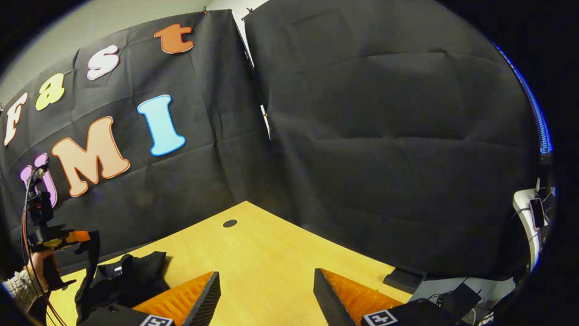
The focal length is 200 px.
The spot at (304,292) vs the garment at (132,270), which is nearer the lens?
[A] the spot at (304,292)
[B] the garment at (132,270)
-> A
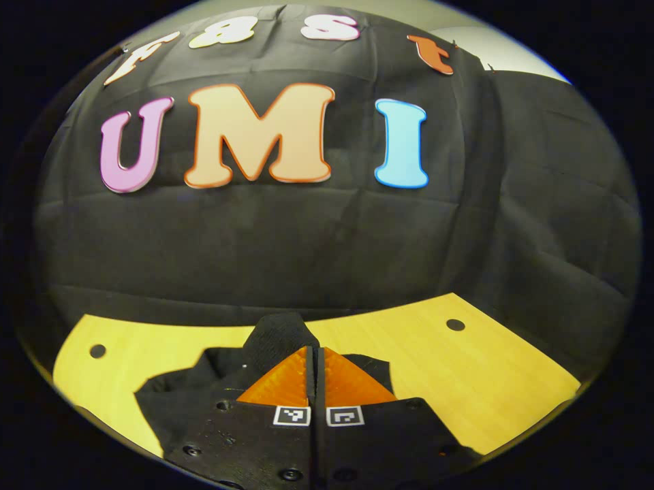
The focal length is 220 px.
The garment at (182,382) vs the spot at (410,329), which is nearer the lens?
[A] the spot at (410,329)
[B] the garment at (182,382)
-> B
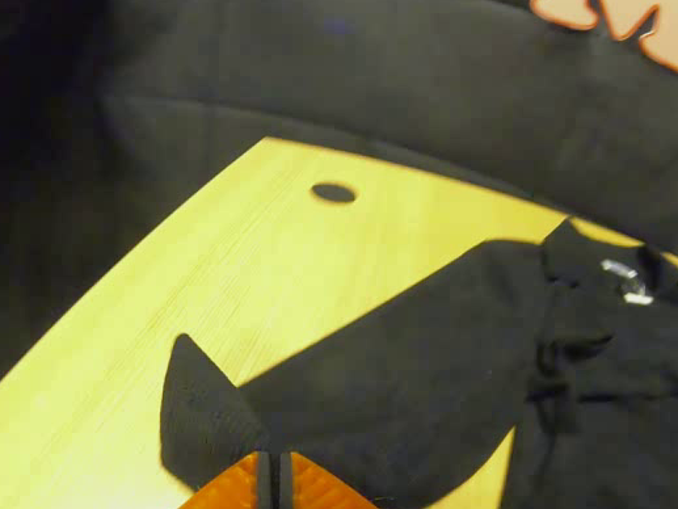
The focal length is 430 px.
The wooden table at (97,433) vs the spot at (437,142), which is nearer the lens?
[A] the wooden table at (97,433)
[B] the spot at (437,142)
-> A
